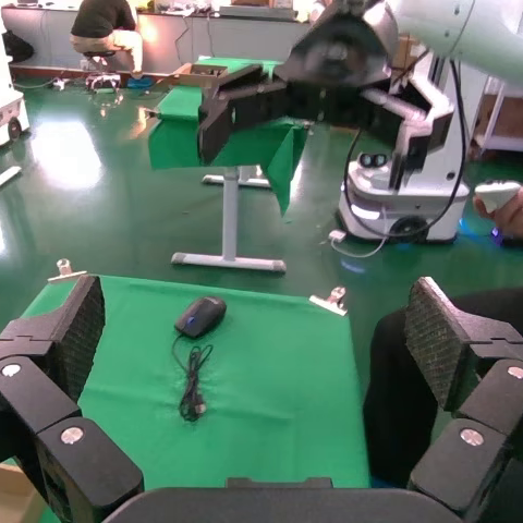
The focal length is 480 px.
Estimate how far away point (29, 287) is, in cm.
182.4
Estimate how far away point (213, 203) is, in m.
2.46
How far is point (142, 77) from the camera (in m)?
4.04
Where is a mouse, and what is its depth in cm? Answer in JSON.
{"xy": [204, 313], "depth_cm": 78.1}
